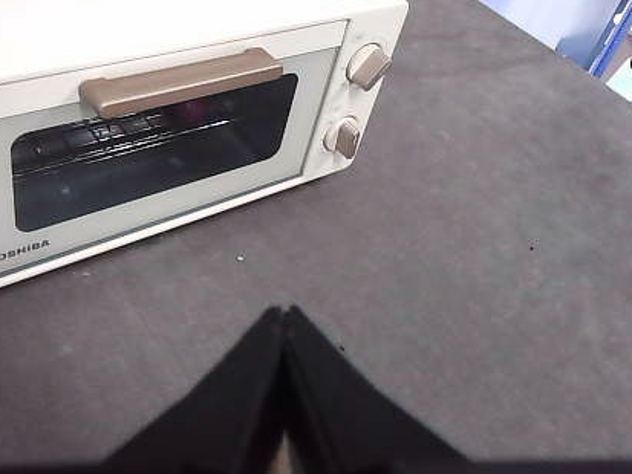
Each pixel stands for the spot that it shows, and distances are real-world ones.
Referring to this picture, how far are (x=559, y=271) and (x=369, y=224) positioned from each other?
0.607 ft

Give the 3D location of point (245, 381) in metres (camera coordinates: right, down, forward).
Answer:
(-0.010, 0.020, 0.100)

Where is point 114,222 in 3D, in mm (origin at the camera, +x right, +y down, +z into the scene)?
(-151, -11, 514)

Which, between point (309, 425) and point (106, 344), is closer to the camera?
point (309, 425)

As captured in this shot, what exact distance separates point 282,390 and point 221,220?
1.677 feet

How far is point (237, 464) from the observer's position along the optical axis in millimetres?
82

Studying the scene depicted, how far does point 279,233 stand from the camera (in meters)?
0.622

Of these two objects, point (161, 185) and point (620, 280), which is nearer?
point (161, 185)

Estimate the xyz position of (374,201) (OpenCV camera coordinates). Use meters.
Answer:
(0.057, -0.035, 0.682)

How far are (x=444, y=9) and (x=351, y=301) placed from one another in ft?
2.012

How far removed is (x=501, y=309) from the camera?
0.621 m

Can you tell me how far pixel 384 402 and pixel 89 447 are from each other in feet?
1.331

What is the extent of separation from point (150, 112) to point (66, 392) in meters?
0.198

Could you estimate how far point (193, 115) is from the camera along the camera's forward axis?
49.6 cm

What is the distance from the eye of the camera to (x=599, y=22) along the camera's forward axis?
1.831 m

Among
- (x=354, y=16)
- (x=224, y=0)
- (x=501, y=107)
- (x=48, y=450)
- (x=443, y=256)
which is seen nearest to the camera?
(x=48, y=450)

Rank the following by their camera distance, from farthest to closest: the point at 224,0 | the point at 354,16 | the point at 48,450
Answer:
the point at 354,16
the point at 224,0
the point at 48,450

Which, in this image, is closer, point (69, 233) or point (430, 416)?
point (69, 233)

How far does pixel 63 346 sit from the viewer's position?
1.623ft

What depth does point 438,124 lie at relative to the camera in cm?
80.6

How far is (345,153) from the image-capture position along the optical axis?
620 mm

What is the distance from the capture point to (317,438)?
88 millimetres

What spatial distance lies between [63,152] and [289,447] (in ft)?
1.198
